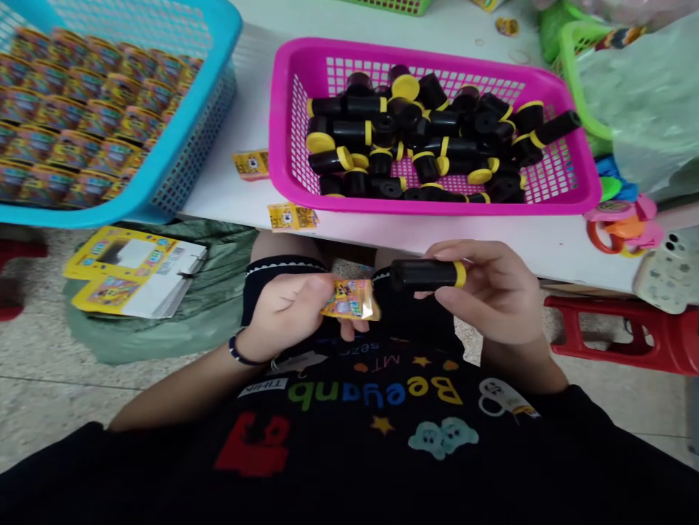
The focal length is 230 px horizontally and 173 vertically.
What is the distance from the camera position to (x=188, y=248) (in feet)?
2.48

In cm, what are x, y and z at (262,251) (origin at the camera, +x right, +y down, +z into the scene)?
(-18.0, -3.0, 52.8)

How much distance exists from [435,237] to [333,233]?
13.8cm

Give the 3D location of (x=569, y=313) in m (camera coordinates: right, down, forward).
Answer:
(1.002, 0.305, 0.906)

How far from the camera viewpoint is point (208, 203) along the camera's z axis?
0.31 metres

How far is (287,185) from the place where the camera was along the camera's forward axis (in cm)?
21.2

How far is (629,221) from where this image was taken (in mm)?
281

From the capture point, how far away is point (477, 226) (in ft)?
0.99

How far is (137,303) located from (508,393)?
33.44 inches

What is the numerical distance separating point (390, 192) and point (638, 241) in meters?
0.38

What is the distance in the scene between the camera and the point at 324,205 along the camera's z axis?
21.1cm

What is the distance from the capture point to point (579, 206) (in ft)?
0.69

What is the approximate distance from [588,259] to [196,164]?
0.54 m

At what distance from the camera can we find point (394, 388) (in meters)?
0.22

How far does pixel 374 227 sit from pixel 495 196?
16.5 centimetres

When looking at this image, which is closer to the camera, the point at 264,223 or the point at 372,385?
the point at 372,385

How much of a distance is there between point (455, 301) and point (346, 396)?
0.16 m

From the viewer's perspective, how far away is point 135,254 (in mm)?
739

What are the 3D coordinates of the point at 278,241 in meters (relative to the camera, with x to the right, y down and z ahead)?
(-0.148, -0.061, 0.531)
